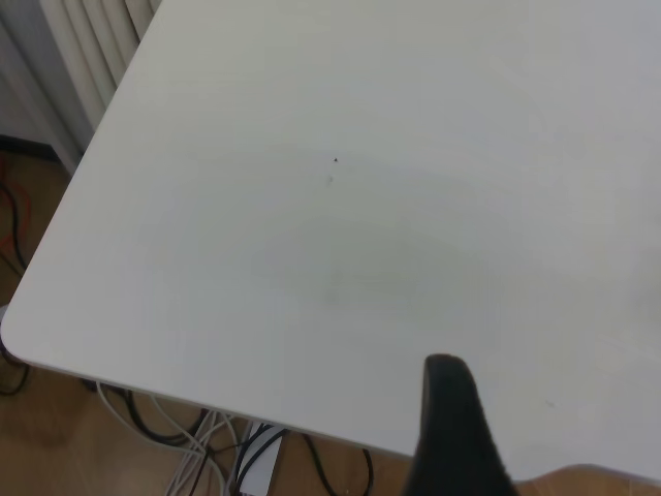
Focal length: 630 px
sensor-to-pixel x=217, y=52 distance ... 2.1 feet
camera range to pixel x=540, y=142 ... 1.9 feet
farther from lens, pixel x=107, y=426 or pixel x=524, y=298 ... pixel x=107, y=426
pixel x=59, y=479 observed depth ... 4.7 feet
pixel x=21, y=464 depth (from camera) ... 4.8 feet
